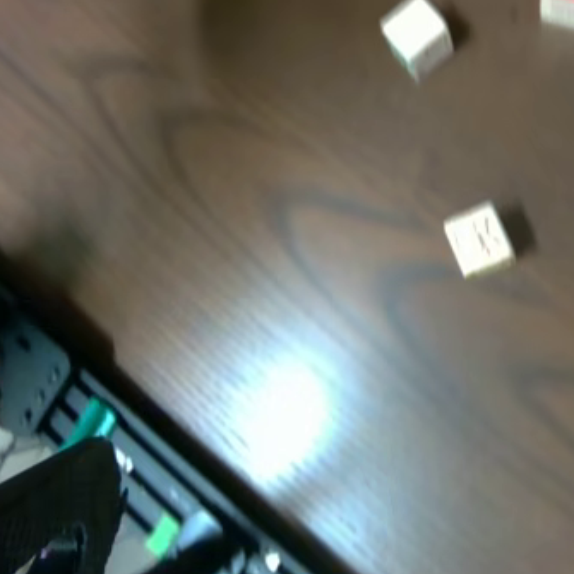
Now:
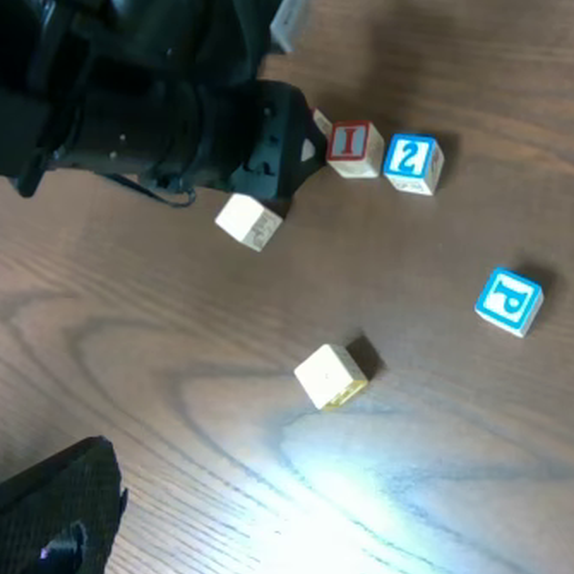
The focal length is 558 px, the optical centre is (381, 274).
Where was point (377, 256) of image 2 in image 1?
[560, 123]
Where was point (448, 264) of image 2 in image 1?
out of view
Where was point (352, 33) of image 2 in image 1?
out of view
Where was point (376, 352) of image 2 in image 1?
[531, 230]
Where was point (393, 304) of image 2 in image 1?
[565, 182]
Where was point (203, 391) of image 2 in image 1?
[313, 221]
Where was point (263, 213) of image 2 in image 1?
[441, 32]
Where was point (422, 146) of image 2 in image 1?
out of view
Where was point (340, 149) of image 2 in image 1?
out of view
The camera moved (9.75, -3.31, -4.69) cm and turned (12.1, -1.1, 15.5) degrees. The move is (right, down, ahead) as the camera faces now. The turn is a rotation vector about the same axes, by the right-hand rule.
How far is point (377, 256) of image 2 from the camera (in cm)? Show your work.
Same point in image 1: (560, 123)
Lens distortion: small
Without the rotation = (560, 123) rotated by (-12.1, 1.1, -15.5) degrees = (534, 201)
Shift in x = 534 − 377 = 157 px
Pixels from centre = 534 − 381 = 153 px
Depth = (focal length × move right − pixels from centre × move ahead) ÷ shift = (558 × 9.75 − 153 × (-4.69)) ÷ 157 = (5440.5 − (-717.57)) ÷ 157 = 6158.07 ÷ 157 = 39.2 cm
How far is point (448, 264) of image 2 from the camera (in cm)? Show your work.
Same point in image 1: out of view, so can't triangulate
Depth ≈ 37.3 cm
